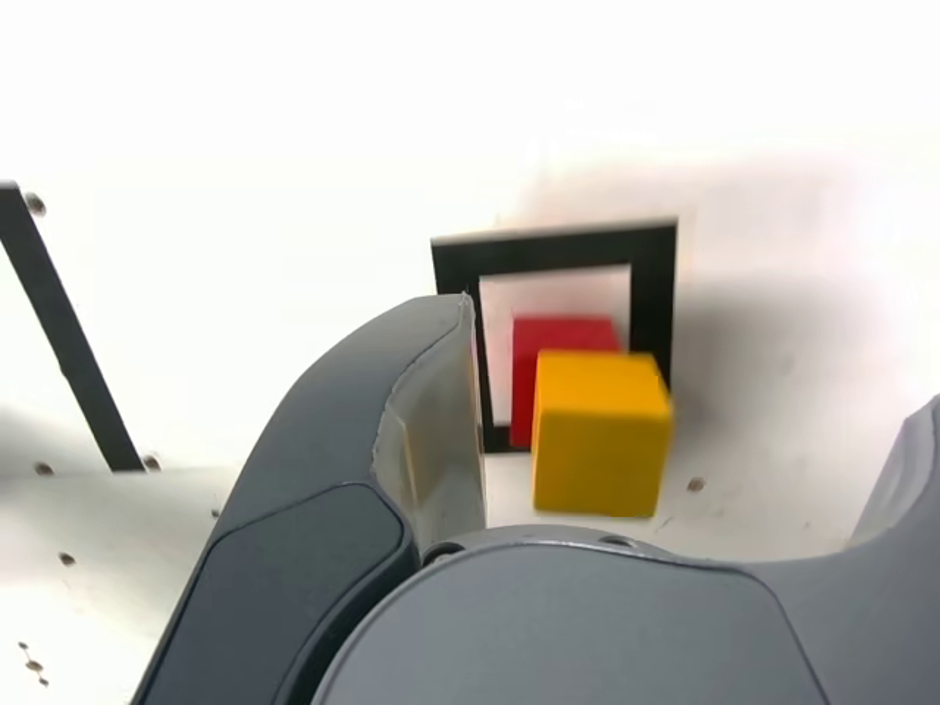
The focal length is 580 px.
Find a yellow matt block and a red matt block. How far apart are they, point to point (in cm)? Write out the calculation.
Yellow matt block: at (602, 429), depth ~ 17.5 cm
Red matt block: at (539, 334), depth ~ 22.9 cm
Difference across the image ~ 3.3 cm
Depth difference = 22.9 - 17.5 = 5.4 cm
Total distance = sqrt(difference across the image**2 + depth difference**2) = sqrt(3.3**2 + 5.4**2) = 6.3 cm
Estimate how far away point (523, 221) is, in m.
0.228
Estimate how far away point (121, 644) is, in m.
0.368
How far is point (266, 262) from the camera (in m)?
0.245
